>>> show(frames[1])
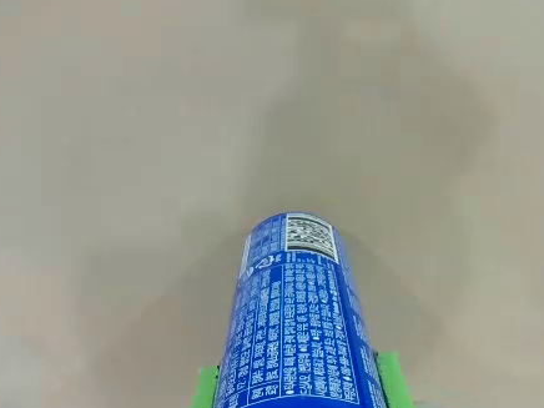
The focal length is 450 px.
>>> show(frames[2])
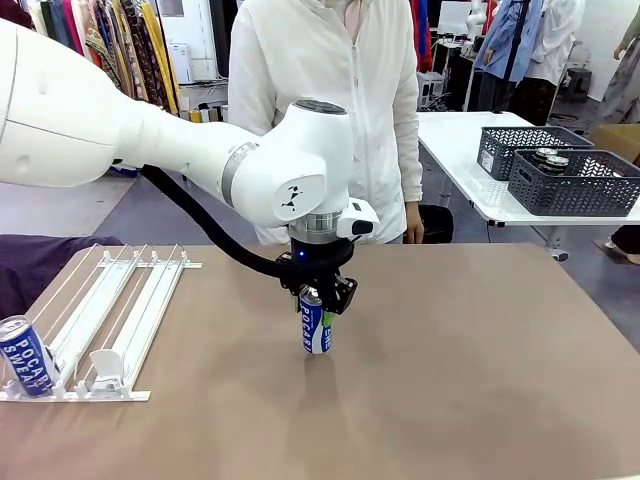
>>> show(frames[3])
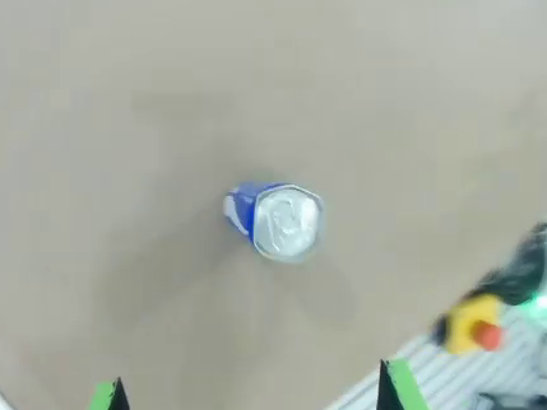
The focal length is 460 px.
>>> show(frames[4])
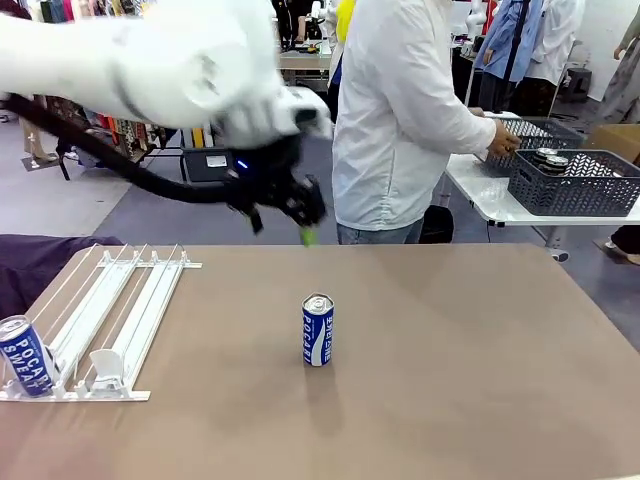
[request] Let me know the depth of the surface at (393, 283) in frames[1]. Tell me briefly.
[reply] 24.7 centimetres, roughly.
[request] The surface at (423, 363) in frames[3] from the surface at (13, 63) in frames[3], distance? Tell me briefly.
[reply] I get 66.3 centimetres.
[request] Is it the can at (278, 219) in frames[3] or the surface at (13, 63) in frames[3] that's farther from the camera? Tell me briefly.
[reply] The surface at (13, 63) in frames[3] is the farther one.
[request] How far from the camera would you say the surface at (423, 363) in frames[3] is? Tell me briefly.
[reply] Estimated at 64.8 centimetres.
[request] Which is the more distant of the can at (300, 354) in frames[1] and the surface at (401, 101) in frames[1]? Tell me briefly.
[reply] The surface at (401, 101) in frames[1] is further away.
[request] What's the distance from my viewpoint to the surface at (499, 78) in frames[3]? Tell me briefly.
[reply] Somewhere near 48.4 centimetres.
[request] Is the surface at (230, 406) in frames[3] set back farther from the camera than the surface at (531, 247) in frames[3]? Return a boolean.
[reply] false
